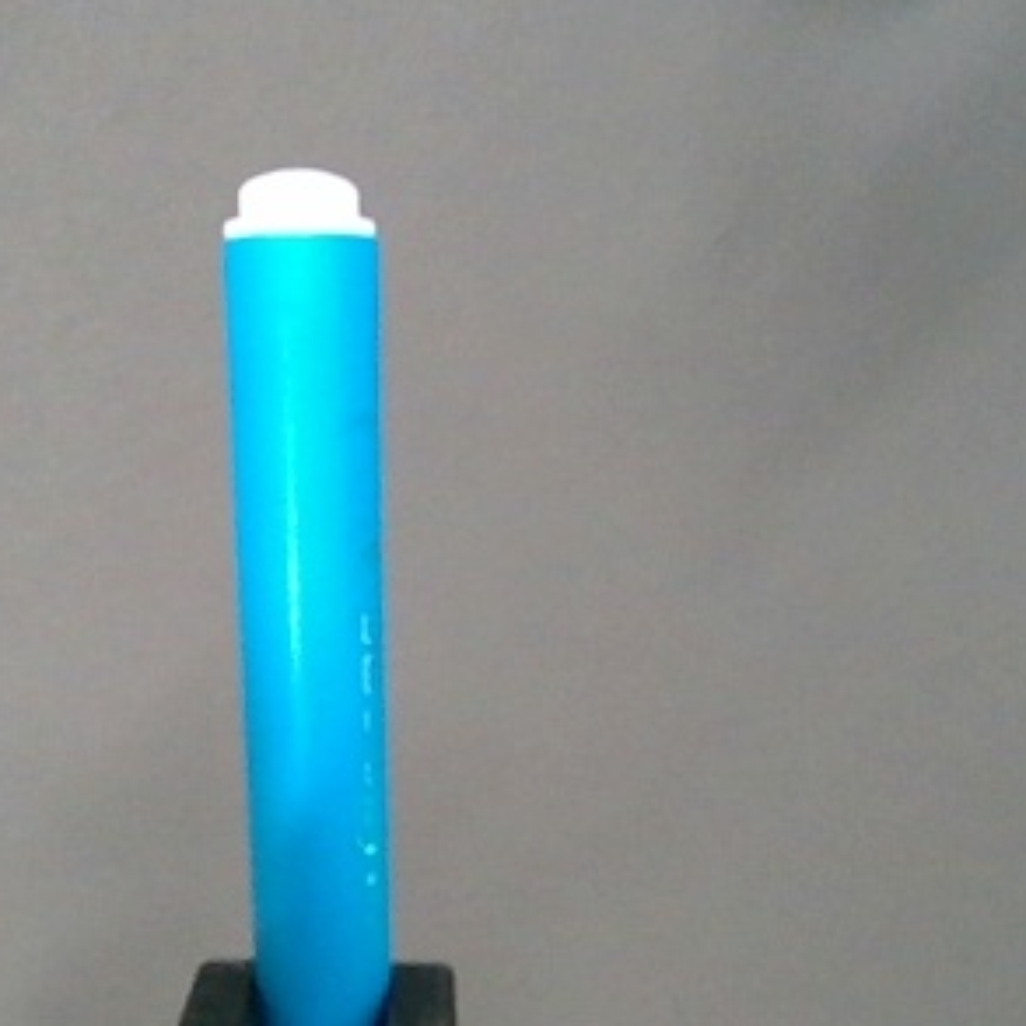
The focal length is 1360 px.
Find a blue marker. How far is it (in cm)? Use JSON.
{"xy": [299, 246], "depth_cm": 13.0}
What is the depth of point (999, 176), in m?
0.387
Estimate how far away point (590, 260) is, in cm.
37.9
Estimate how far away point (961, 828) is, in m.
0.437
